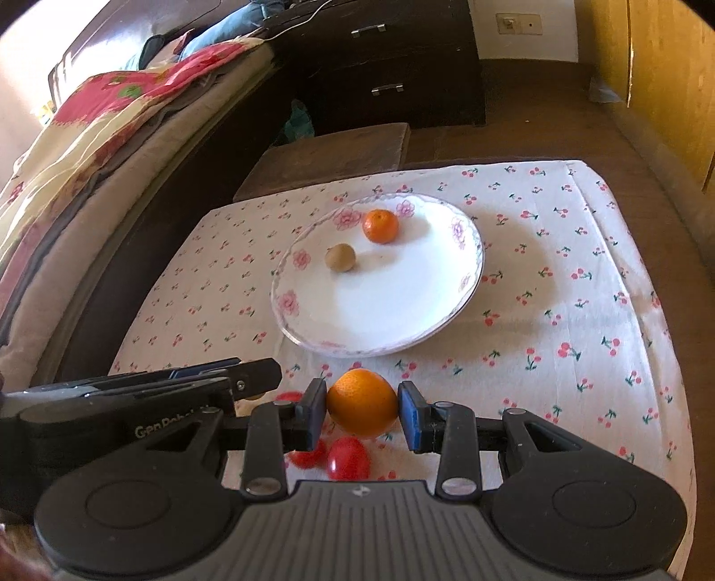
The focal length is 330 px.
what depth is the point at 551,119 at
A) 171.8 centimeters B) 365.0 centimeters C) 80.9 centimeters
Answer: C
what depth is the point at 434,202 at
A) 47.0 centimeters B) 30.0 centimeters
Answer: B
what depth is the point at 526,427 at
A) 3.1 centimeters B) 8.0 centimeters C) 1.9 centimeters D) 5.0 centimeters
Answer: B
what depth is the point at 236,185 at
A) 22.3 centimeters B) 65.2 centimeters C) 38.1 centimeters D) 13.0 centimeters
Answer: B
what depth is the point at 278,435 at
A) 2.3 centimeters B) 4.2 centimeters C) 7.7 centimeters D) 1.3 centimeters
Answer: C
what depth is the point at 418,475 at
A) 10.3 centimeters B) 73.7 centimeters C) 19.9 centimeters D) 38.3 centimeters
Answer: C
